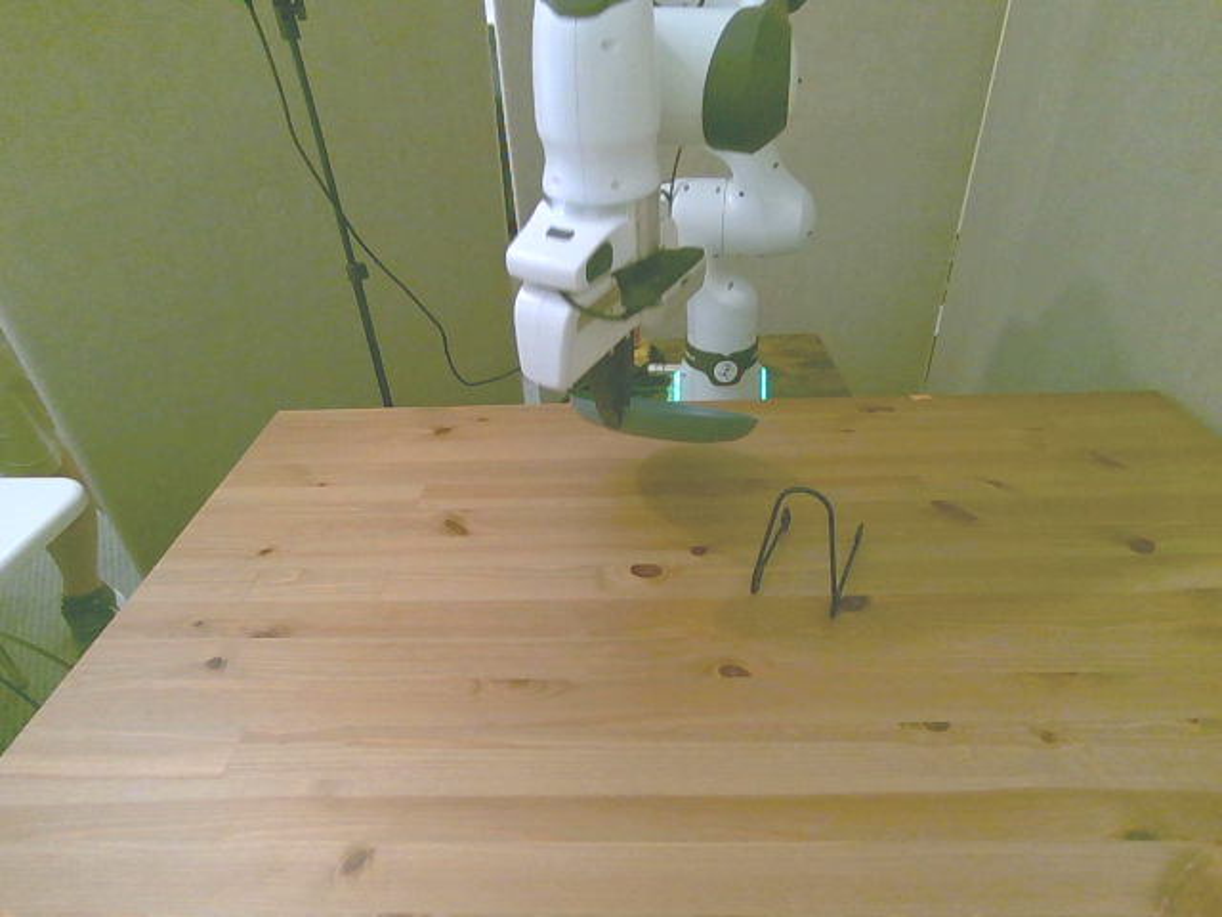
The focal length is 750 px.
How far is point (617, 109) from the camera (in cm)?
48.4
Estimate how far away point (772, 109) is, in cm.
53.6
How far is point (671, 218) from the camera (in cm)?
63.5
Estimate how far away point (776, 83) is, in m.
0.526
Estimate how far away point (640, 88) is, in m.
0.486
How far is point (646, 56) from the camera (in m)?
0.480
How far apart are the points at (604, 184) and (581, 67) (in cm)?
7.4
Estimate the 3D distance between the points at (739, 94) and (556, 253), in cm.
17.1
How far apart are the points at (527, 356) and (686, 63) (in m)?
0.235
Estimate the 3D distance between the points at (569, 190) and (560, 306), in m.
0.081
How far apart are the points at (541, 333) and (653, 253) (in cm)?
15.3
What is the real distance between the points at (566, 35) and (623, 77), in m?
0.043
